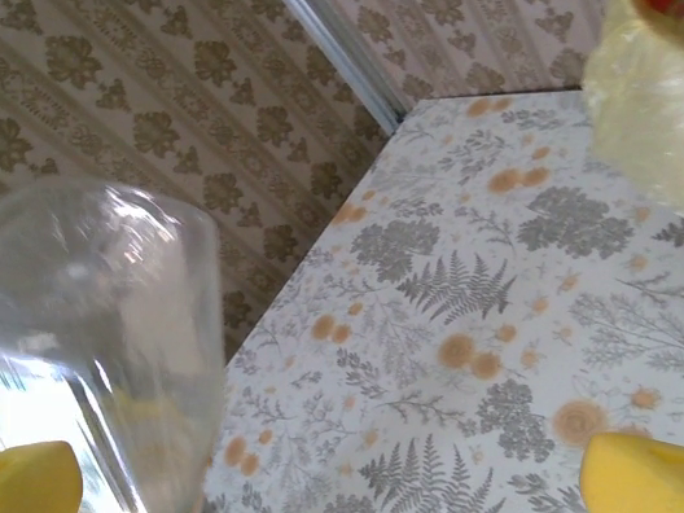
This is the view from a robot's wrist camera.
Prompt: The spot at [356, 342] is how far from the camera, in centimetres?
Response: About 64 centimetres

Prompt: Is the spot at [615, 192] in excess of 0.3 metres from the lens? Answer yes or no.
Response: Yes

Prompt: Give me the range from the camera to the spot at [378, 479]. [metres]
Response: About 0.51 metres

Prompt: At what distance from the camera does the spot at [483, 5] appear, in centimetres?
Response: About 65 centimetres

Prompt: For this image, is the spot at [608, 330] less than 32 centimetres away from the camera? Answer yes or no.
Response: No

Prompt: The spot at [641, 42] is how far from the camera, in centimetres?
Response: About 21 centimetres

